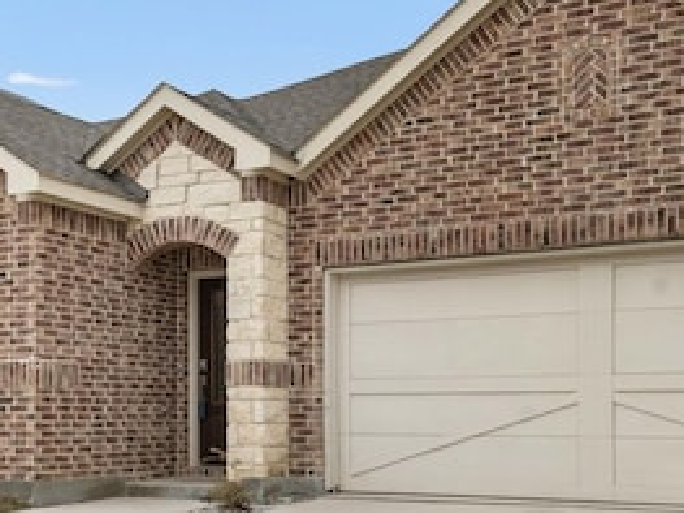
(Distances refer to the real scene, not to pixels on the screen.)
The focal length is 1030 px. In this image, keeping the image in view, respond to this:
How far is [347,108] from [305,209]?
1.23 meters

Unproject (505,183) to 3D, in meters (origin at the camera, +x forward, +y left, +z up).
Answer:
(10.78, -1.65, 0.72)

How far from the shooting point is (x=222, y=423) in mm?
13104

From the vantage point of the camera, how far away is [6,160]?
1123 centimetres

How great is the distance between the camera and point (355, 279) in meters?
11.6

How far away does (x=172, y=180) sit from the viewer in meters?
12.3

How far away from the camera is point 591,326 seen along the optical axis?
1037cm

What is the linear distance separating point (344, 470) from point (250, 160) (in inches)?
141

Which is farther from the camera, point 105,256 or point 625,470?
point 105,256

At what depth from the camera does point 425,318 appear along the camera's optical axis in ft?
36.7

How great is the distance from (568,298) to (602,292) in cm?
33

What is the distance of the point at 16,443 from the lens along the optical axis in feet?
36.0

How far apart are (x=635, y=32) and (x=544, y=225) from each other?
2042 mm

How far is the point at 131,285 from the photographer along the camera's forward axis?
41.0ft

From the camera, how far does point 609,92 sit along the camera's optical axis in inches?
413

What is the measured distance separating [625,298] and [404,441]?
108 inches

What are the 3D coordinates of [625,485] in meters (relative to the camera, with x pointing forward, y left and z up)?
(10.14, -2.74, -2.24)

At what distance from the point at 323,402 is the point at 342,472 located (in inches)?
32.2

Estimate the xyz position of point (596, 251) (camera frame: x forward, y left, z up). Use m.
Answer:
(10.40, -2.48, 0.03)
